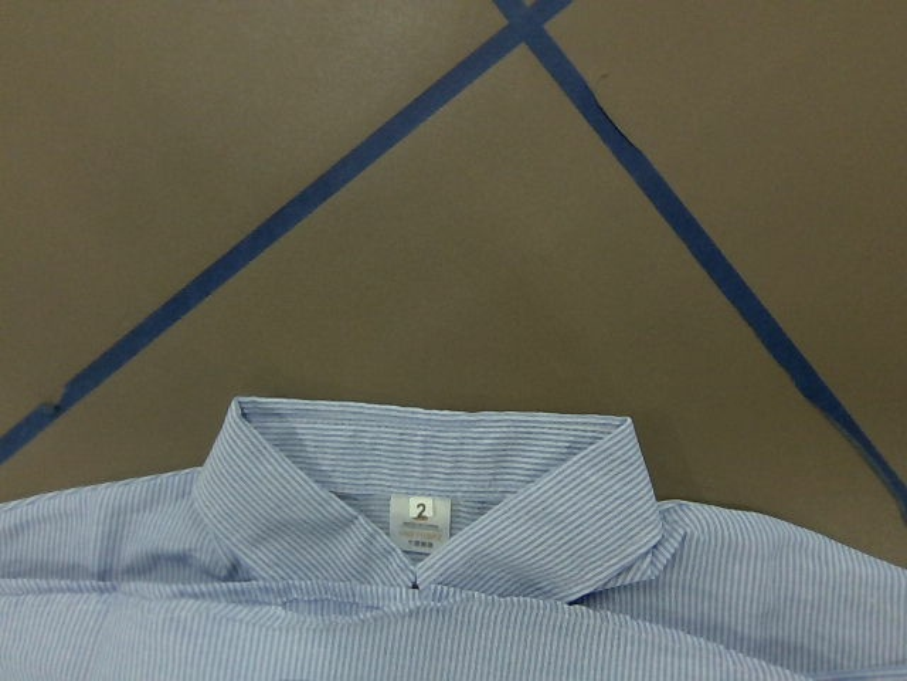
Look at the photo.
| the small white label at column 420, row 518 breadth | 24 millimetres. |
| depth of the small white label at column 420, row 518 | 273 millimetres. |
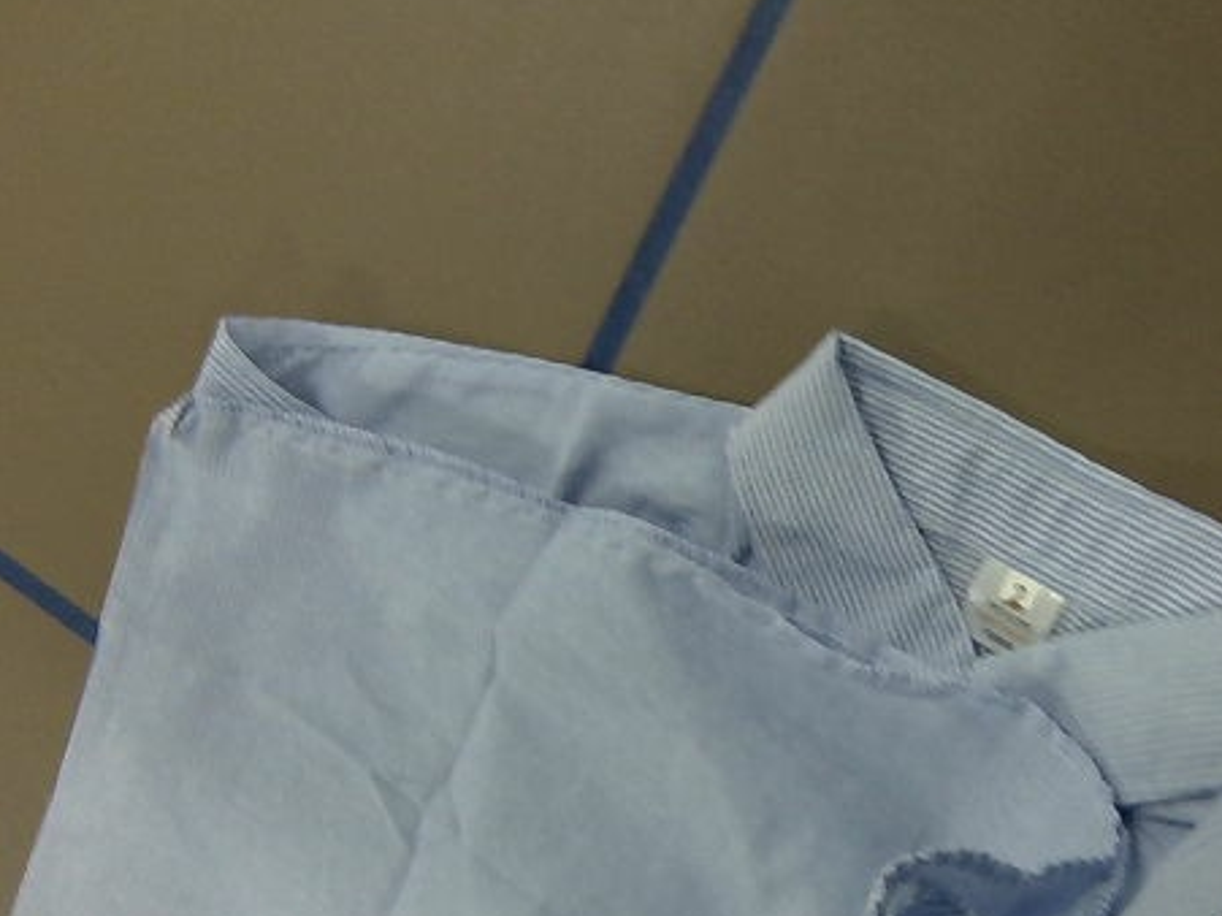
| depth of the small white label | 353 millimetres. |
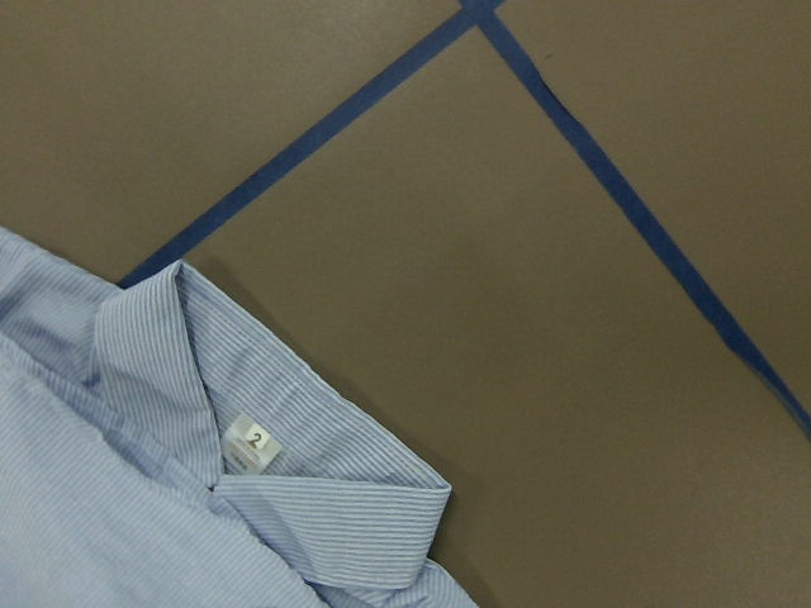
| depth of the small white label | 272 millimetres. |
